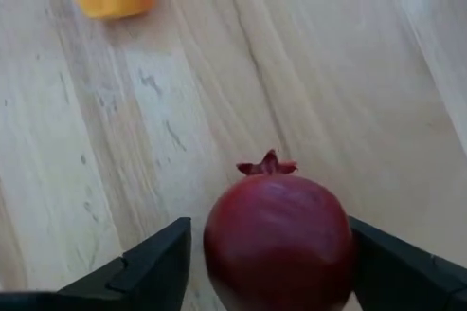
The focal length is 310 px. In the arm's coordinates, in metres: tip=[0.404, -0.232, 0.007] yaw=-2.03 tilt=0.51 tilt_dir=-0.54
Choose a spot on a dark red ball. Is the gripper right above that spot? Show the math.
Dark red ball: pixel (279, 255)
Where the gripper would land: (263, 227)
Offset right in the image ≈ 0.001 m
Offset up in the image ≈ -0.006 m
Image right, in the arm's axes = (cos(yaw), sin(yaw)) = (cos(-2.03), sin(-2.03)) = (-0.443, -0.896)
Image up, in the arm's axes = (-sin(yaw), cos(yaw)) = (0.896, -0.443)
Move = offset right · image right + offset up · image up = 0.001 · (-0.443, -0.896) + (-0.006) · (0.896, -0.443) = (-0.006, 0.002) m
New position = tip + move = (0.404, -0.232) + (-0.006, 0.002) = (0.398, -0.230) m
Distance to move = √((-0.006)² + 0.002²) = 0.006 m
Lined up (within 0.02 m)? 0.006 < 0.02, so yes
